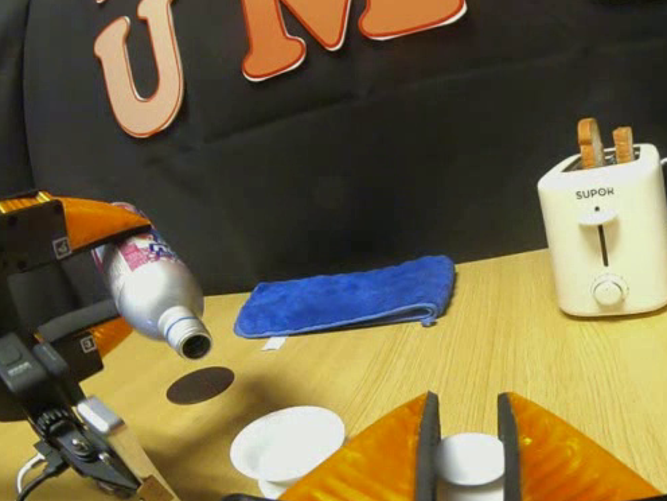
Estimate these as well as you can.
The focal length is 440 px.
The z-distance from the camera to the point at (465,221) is 62.8 cm.
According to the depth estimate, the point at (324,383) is 43.6 cm from the camera.
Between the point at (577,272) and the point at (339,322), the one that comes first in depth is the point at (577,272).
